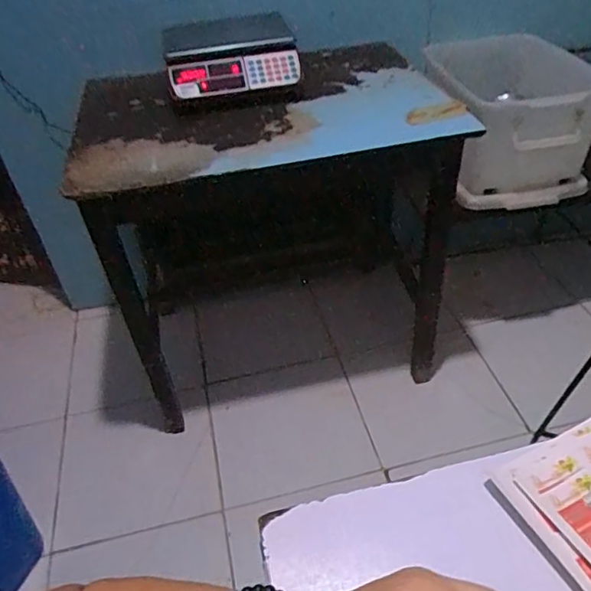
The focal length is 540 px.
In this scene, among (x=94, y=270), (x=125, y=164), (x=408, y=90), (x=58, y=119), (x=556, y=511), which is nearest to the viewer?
(x=556, y=511)

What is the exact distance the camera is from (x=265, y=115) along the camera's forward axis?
1167mm

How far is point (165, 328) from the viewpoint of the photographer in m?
1.528

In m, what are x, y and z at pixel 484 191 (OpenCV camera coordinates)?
(0.462, -0.256, 1.332)

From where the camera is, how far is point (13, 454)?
152.3 cm

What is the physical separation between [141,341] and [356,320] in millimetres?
621

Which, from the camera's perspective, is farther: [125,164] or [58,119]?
[58,119]

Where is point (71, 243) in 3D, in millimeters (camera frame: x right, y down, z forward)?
(-744, -174, 1809)

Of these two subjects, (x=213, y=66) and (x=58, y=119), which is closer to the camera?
(x=213, y=66)

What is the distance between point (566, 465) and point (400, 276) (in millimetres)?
988

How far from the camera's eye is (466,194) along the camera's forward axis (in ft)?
4.298

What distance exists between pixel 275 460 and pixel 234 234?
2.211ft

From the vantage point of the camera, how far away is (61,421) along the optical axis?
1586mm

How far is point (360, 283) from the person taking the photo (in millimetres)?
1487

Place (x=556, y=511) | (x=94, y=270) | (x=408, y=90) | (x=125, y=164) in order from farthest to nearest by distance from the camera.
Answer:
(x=94, y=270) → (x=408, y=90) → (x=125, y=164) → (x=556, y=511)

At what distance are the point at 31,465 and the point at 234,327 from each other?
68.4 cm

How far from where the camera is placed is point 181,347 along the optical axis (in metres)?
1.533

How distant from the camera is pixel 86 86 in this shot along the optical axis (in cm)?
137.0

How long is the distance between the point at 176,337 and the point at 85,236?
1.820 ft

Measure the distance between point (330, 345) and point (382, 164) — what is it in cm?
66.5

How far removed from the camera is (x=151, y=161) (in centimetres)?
108.7

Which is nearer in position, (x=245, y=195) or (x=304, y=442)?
(x=245, y=195)

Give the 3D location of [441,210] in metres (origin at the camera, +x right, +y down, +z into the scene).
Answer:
(0.346, -0.201, 1.291)
